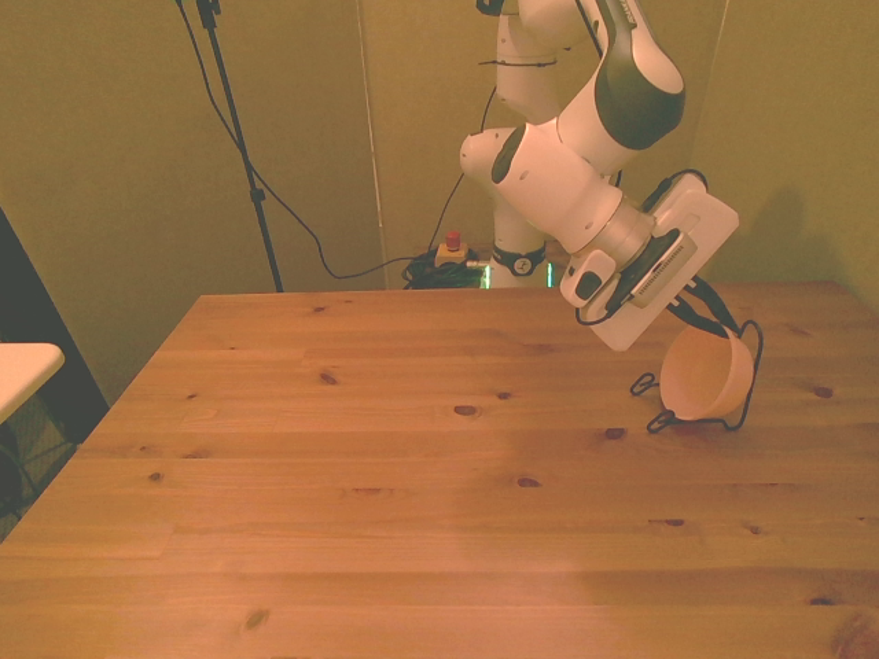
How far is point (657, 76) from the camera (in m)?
0.526
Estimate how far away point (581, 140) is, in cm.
58.8
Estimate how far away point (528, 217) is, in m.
0.594
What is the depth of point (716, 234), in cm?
59.1
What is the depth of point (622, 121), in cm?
54.2
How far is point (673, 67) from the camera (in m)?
0.543
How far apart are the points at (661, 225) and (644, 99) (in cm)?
13.4
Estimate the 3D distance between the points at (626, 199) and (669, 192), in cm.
5.4
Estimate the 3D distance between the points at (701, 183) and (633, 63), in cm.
15.1
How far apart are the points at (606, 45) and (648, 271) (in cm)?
24.3
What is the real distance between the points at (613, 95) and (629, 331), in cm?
25.5
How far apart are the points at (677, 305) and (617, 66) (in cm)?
26.6
